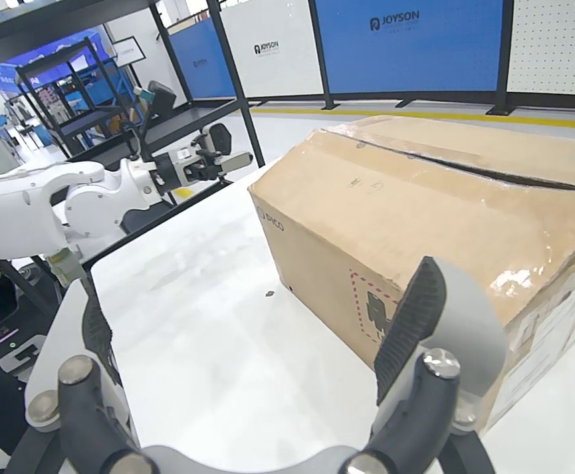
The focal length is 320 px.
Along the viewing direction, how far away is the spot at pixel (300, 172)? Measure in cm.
Estimated at 36.4 centimetres.
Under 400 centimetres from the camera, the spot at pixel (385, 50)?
yes
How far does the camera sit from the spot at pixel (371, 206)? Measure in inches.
11.1 inches.
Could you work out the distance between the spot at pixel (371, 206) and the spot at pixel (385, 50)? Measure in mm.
roughly 2634 millimetres
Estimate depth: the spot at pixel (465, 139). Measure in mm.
Roughly 332 millimetres from the viewpoint.
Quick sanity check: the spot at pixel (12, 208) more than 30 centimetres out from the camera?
yes
